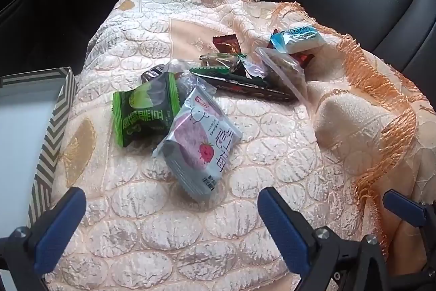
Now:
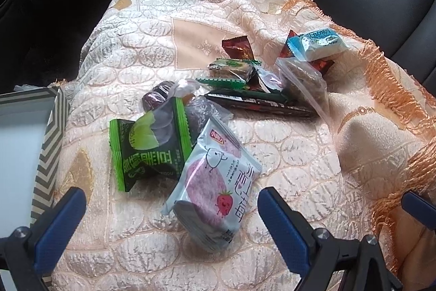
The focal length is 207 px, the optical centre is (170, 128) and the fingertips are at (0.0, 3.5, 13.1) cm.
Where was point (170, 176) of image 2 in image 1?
[161, 132]
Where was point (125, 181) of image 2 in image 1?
[123, 137]
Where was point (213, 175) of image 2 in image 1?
[196, 127]
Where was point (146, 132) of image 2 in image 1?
[143, 96]
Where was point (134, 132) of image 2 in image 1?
[133, 96]
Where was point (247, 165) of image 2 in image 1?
[227, 127]
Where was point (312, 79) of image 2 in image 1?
[290, 66]
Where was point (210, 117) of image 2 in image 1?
[196, 86]
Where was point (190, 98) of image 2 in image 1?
[181, 74]
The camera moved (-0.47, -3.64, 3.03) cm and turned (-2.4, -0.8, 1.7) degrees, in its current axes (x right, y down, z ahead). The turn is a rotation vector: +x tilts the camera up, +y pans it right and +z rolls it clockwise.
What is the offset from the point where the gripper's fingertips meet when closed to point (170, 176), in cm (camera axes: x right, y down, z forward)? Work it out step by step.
Match in image 1: (161, 132)
Lens distortion: small
With the camera's turn undone = (161, 132) rotated by (2.4, 0.8, -1.7) degrees = (164, 124)
Shift in y = 124 − 176 = -52 px
Pixels from centre = 124 − 128 = -4 px
Depth = (focal length × move down − pixels from centre × move ahead) ÷ shift = (207 × (-3.64) − (-4) × 3.03) ÷ (-52) = (-753.48 − (-12.12)) ÷ (-52) = -741.36 ÷ (-52) = 14.3 cm
Right of the camera = (x − centre x) × depth ÷ focal length = (170 − 170) × 14.3 ÷ 207 = 0.0 cm
Down from the camera = (y − centre y) × depth ÷ focal length = (176 − 128) × 14.3 ÷ 207 = 3.3 cm
From the fingertips = (right, down, depth) − fingertips = (0.0, 3.3, 14.3) − (0.0, 3.5, 13.1) = (0.0, -0.2, 1.2) cm
If I closed now, would that point be between the fingertips? maybe
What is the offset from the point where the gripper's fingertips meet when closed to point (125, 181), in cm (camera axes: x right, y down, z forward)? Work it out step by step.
Match in image 1: (123, 137)
Lens distortion: small
With the camera's turn undone = (123, 137) rotated by (2.4, 0.8, -1.7) degrees = (126, 130)
Shift in y = 130 − 181 = -51 px
Pixels from centre = 130 − 128 = 2 px
Depth = (focal length × move down − pixels from centre × move ahead) ÷ shift = (207 × (-3.64) − 2 × 3.03) ÷ (-51) = (-753.48 − 6.06) ÷ (-51) = -759.54 ÷ (-51) = 14.9 cm
Right of the camera ≈ -3.4 cm
Down from the camera ≈ 3.9 cm
From the fingertips = (right, down, depth) − fingertips = (-3.4, 3.9, 14.9) − (0.0, 3.5, 13.1) = (-3.4, 0.4, 1.8) cm
If I closed now, would that point be between the fingertips? no
